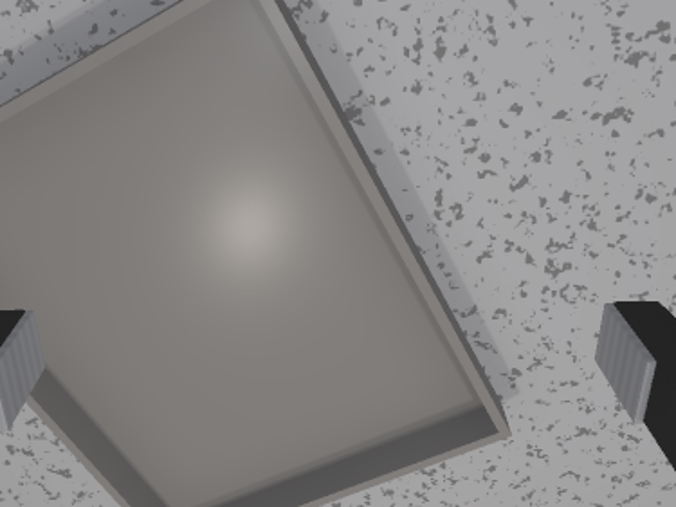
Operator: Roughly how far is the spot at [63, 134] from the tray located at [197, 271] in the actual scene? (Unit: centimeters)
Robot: 9.6 cm
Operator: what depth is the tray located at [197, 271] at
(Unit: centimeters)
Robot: 36.0 cm
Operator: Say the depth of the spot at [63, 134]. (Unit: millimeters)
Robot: 321 mm
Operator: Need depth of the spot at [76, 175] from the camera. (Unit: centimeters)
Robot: 33.2 cm
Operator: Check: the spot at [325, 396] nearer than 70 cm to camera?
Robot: yes
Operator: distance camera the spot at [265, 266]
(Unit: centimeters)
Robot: 35.8 cm
